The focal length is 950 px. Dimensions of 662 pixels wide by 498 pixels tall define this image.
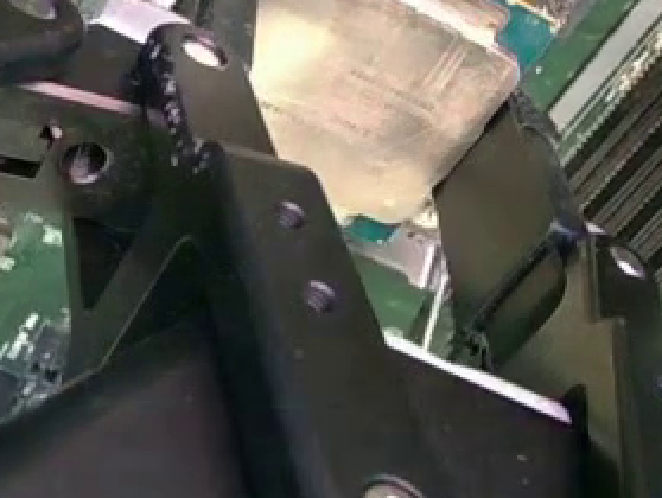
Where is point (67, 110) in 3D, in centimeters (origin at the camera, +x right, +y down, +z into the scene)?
(-2.8, -1.5, 9.8)

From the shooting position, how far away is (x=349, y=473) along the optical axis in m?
0.07

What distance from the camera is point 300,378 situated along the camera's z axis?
0.07 m

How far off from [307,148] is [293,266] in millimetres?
72

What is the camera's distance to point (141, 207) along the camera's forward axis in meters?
0.11

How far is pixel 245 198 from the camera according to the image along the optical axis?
0.276ft

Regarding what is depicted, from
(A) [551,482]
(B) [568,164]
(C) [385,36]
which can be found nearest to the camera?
(A) [551,482]

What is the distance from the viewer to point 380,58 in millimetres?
139

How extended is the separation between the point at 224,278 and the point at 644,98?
124 mm

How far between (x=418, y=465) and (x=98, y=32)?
0.07 meters

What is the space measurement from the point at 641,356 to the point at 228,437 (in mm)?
49

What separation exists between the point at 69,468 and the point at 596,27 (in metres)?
0.14

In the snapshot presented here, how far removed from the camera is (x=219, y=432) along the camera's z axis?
7.1 centimetres

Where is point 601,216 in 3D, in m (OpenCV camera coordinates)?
(0.055, -0.007, 0.196)

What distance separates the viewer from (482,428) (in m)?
0.09

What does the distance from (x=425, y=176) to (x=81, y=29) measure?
0.07 m

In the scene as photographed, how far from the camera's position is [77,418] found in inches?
2.61

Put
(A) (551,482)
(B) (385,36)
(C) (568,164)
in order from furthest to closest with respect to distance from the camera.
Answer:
(C) (568,164)
(B) (385,36)
(A) (551,482)

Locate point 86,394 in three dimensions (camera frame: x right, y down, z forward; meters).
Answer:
(-0.018, 0.010, 0.069)

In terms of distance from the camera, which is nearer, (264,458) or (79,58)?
(264,458)

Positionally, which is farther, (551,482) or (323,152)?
(323,152)

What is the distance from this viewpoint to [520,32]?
141 millimetres

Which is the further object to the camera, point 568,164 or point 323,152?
point 568,164
